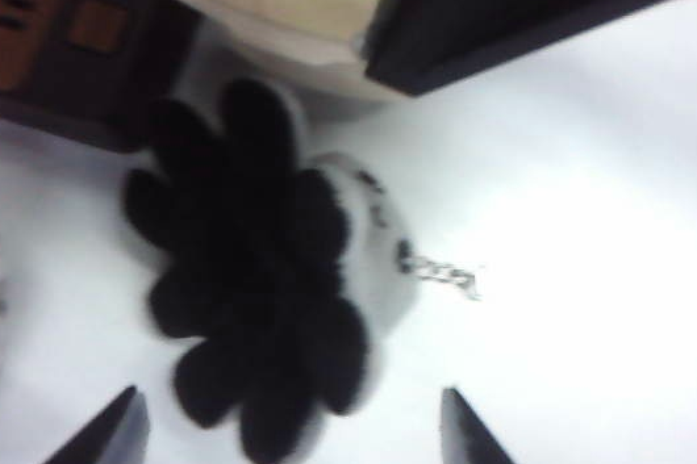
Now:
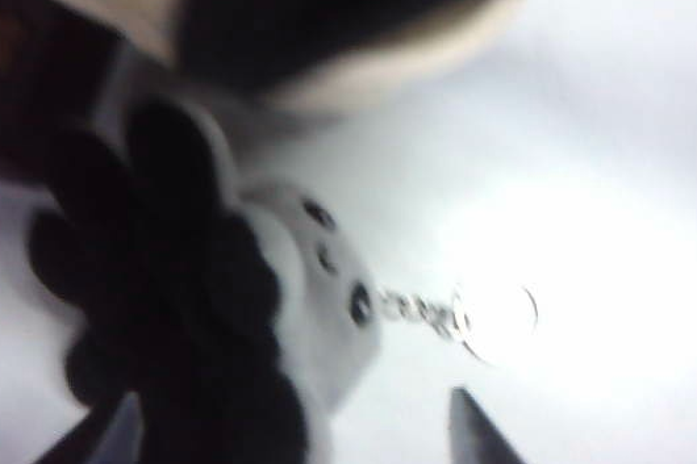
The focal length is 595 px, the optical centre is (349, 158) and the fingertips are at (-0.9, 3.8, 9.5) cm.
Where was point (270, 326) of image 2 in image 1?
[339, 259]
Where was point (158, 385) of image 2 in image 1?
[232, 311]
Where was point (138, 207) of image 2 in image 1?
[226, 164]
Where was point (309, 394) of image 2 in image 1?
[369, 314]
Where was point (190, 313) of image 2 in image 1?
[269, 249]
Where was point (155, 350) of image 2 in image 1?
[234, 282]
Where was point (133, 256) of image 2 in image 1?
[219, 205]
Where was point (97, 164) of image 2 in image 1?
[192, 129]
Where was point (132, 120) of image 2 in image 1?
[224, 91]
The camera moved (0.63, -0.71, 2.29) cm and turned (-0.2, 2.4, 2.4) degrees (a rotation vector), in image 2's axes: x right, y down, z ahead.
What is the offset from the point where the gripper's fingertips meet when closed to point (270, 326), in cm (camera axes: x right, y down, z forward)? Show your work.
Match in image 1: (339, 259)
Lens distortion: small
With the camera's turn undone = (339, 259) rotated by (0.2, -2.4, -2.4) degrees = (318, 258)
Disparity in y = 258 − 326 = -68 px
Pixels from centre = 258 − 158 = 100 px
Depth = (focal length × move down − pixels from centre × move ahead) ÷ disparity = (595 × (-0.71) − 100 × 2.29) ÷ (-68) = (-422.45 − 229) ÷ (-68) = -651.45 ÷ (-68) = 9.6 cm
Right of the camera = (x − centre x) × depth ÷ focal length = (270 − 349) × 9.6 ÷ 595 = -1.3 cm
Down from the camera = (y − centre y) × depth ÷ focal length = (326 − 158) × 9.6 ÷ 595 = 2.7 cm
Offset = (right, down, depth) − fingertips = (-1.3, 2.7, 9.6) − (-0.9, 3.8, 9.5) = (-0.4, -1.1, 0.1) cm
If I closed now, would that point be between the fingertips? maybe
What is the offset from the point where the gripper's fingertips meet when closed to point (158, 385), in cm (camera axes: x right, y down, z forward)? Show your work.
Match in image 1: (232, 311)
Lens distortion: small
With the camera's turn undone = (232, 311) rotated by (0.2, -2.4, -2.4) degrees = (213, 315)
Disparity in y = 315 − 385 = -70 px
Pixels from centre = 315 − 158 = 157 px
Depth = (focal length × move down − pixels from centre × move ahead) ÷ disparity = (595 × (-0.71) − 157 × 2.29) ÷ (-70) = (-422.45 − 359.53) ÷ (-70) = -781.98 ÷ (-70) = 11.2 cm
Right of the camera = (x − centre x) × depth ÷ focal length = (158 − 349) × 11.2 ÷ 595 = -3.6 cm
Down from the camera = (y − centre y) × depth ÷ focal length = (385 − 158) × 11.2 ÷ 595 = 4.3 cm
Offset = (right, down, depth) − fingertips = (-3.6, 4.3, 11.2) − (-0.9, 3.8, 9.5) = (-2.7, 0.5, 1.7) cm
If I closed now, would that point be between the fingertips? maybe
